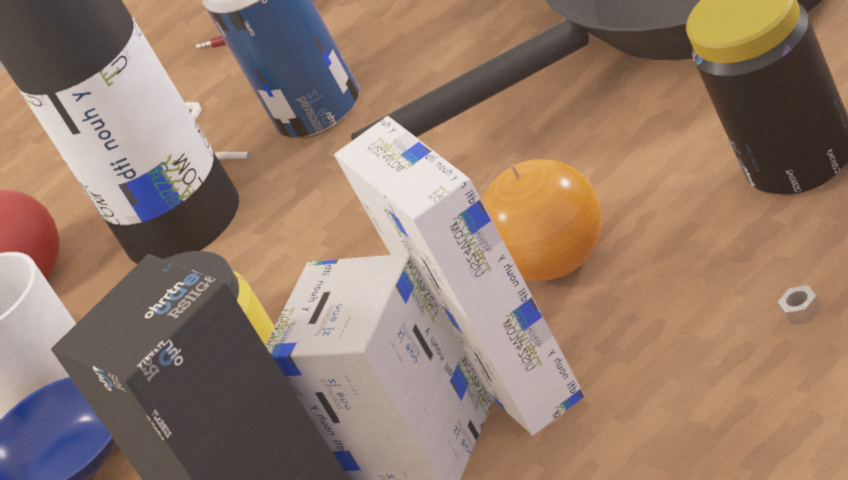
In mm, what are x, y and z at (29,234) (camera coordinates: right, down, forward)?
(-269, -4, 1658)

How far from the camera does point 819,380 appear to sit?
1.31m

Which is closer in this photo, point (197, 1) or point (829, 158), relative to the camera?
point (829, 158)

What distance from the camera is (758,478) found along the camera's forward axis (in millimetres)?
1271

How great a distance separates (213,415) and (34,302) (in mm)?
318

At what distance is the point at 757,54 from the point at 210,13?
0.43 metres

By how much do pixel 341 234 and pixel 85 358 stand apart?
1.179 ft

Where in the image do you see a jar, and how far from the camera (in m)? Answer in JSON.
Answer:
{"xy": [771, 91], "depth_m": 1.378}

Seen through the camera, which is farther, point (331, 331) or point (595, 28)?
point (595, 28)

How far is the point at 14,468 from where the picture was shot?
1.53 m

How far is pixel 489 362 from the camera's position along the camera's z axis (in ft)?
4.40

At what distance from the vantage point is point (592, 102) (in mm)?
1587

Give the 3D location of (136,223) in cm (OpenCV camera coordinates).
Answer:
(-19.2, -1.1, 163.0)

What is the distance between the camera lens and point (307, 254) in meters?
1.59

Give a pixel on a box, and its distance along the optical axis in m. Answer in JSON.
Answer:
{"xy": [380, 369], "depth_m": 1.301}

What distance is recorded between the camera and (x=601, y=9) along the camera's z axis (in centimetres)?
165.7

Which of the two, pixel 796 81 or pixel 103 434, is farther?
pixel 103 434

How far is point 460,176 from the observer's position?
1283 mm

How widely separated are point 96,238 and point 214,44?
0.679 ft
